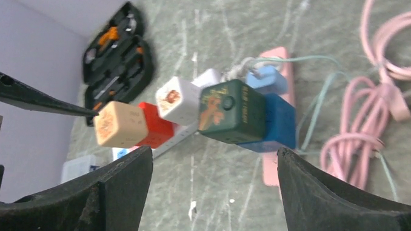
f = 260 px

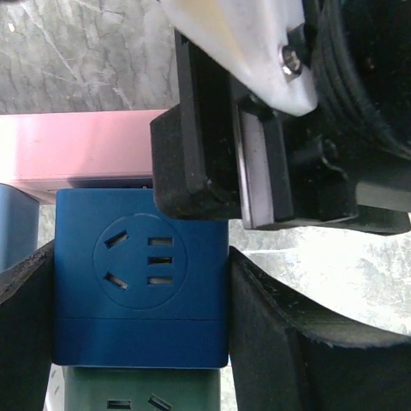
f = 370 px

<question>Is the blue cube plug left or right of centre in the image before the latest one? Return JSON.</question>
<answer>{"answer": "right"}</answer>
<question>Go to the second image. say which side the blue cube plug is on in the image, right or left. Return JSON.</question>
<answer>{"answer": "left"}</answer>
